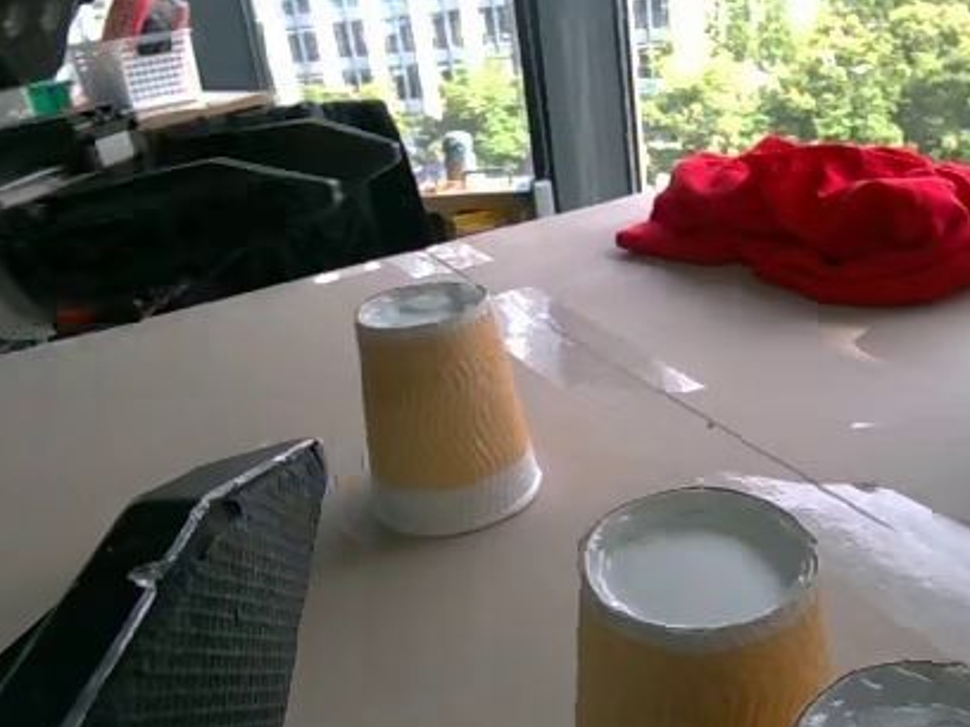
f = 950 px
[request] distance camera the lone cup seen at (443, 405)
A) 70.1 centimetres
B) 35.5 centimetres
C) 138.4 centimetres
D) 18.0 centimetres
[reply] B) 35.5 centimetres
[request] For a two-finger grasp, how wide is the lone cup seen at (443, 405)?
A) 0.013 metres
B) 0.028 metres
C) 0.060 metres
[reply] C) 0.060 metres
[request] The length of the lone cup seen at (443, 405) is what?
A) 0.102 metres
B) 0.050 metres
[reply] A) 0.102 metres
